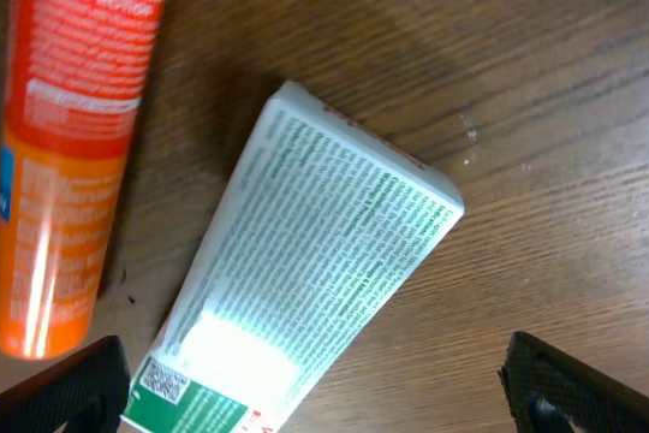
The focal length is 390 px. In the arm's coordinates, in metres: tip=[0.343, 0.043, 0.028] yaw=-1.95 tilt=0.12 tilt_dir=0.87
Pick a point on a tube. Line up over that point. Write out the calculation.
Tube: at (82, 41)
Where the gripper would land: (320, 328)
Offset right in the image ≈ -0.049 m
Offset up in the image ≈ 0.070 m
Image right, in the arm's axes = (cos(yaw), sin(yaw)) = (cos(-1.95), sin(-1.95)) = (-0.370, -0.929)
Image up, in the arm's axes = (-sin(yaw), cos(yaw)) = (0.929, -0.370)
Move = offset right × image right + offset up × image up = -0.049 × (-0.370, -0.929) + 0.070 × (0.929, -0.370) = (0.083, 0.020) m
Target = tip + move = (0.343, 0.043) + (0.083, 0.020) = (0.426, 0.063) m
Distance to move = √(0.083² + 0.020²) = 0.085 m
Lined up before the move (within 0.02 m)? 0.085 ≥ 0.02, so no
